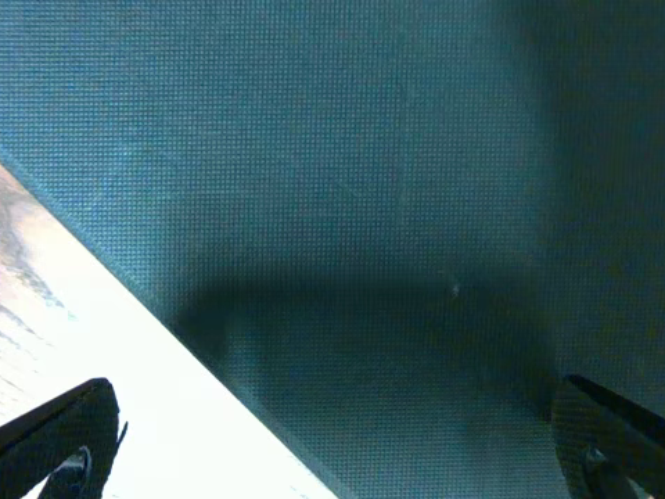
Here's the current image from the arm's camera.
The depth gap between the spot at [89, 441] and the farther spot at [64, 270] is 118 millimetres.
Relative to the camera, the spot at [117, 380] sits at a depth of 209 millimetres.
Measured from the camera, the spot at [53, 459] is 78 millimetres away.
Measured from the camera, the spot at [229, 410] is 207 millimetres away.
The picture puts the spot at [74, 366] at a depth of 210 millimetres.
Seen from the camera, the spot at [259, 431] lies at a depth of 206 millimetres.
